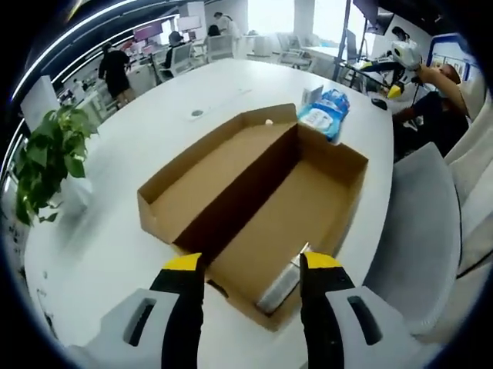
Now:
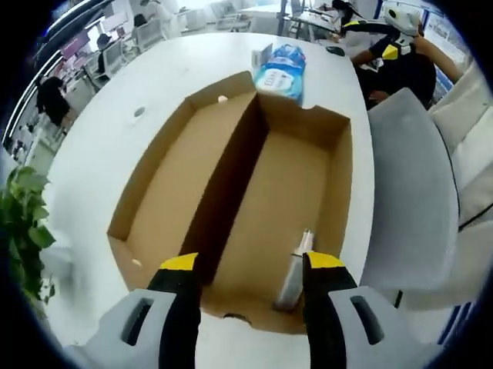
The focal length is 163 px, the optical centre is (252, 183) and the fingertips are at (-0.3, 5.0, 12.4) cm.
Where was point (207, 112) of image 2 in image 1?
[253, 130]
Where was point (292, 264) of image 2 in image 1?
[284, 270]
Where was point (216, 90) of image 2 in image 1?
[265, 114]
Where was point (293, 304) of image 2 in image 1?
[272, 308]
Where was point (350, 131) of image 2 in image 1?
[365, 170]
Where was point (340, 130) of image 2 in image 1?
[359, 169]
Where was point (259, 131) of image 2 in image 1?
[290, 157]
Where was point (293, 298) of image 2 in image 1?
[275, 302]
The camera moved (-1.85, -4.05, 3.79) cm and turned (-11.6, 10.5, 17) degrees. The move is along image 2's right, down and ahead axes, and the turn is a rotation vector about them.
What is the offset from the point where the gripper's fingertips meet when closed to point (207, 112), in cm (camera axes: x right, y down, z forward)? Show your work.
In image 1: (253, 130)
Lens distortion: too large to triangulate
Depth ≈ 27.1 cm
Right of the camera ≈ -8.2 cm
Down from the camera ≈ -13.0 cm
From the fingertips = (right, down, depth) − fingertips = (-8.2, -13.0, 27.1) − (-0.3, 5.0, 12.4) = (-7.9, -18.0, 14.7) cm
Between the fingers? no
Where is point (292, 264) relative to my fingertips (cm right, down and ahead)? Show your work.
In image 1: (284, 270)
Lens distortion: significant, but it mostly cancels in the depth
Corrected for the turn = (284, 270) rotated by (11.6, -10.5, -17) degrees = (270, 222)
Disparity in y = 222 − 264 = -42 px
Pixels from centre = 222 − 183 = 39 px
Depth = (focal length × move down − pixels from centre × move ahead) / disparity = (163 × (-4.05) − 39 × 3.79) / (-42) = (-660.15 − 147.81) / (-42) = -807.96 / (-42) = 19.2 cm
Right of the camera ≈ 5.3 cm
Down from the camera ≈ 10.9 cm
From the fingertips = (right, down, depth) − fingertips = (5.3, 10.9, 19.2) − (-0.3, 5.0, 12.4) = (5.6, 5.9, 6.8) cm
Between the fingers? no
